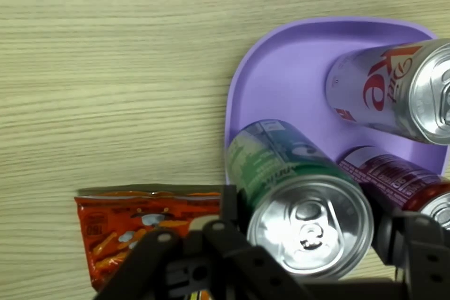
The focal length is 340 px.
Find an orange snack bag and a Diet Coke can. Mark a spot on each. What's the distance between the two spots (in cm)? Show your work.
Orange snack bag: pixel (121, 213), depth ≈ 25.8 cm
Diet Coke can: pixel (415, 90), depth ≈ 17.8 cm
Offset in the image plane ≈ 19.3 cm
Depth offset = 25.8 - 17.8 = 8.0 cm
Straight-line distance = sqrt(offset in the image plane^2 + depth offset^2) = sqrt(19.3^2 + 8.0^2) = 20.9 cm
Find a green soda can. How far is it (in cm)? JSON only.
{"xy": [310, 223], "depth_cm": 14.6}
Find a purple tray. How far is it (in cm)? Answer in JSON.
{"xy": [277, 86], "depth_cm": 26.8}
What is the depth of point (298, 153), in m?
0.158
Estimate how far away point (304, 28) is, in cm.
24.2
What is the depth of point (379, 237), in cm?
14.3
